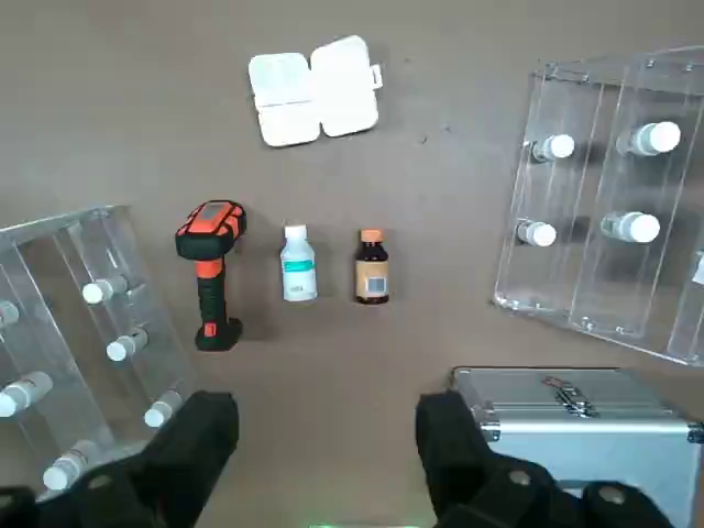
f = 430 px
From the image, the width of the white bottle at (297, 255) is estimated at 4 cm.
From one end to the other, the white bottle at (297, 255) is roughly 10 cm.
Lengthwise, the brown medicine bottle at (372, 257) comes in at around 10 cm.
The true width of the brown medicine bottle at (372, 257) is 4 cm.
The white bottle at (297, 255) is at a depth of 56 cm.
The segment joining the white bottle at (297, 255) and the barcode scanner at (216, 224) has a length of 11 cm.
